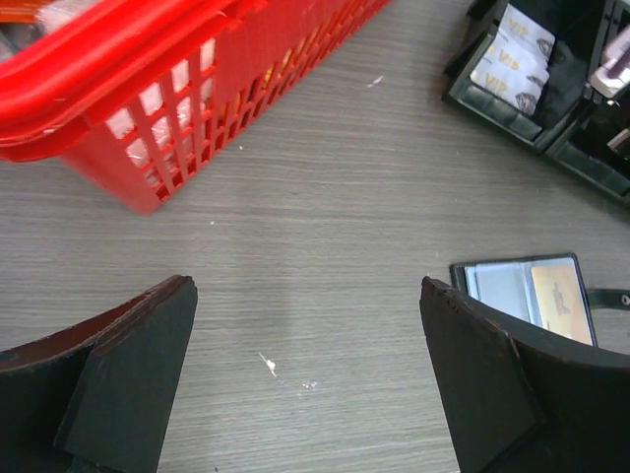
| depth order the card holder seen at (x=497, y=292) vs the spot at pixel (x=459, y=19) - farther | The spot at pixel (x=459, y=19) |
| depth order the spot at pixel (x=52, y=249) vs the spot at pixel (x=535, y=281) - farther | The spot at pixel (x=535, y=281) |
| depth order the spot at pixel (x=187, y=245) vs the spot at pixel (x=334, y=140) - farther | The spot at pixel (x=334, y=140) |
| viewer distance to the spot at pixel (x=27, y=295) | 278 mm |
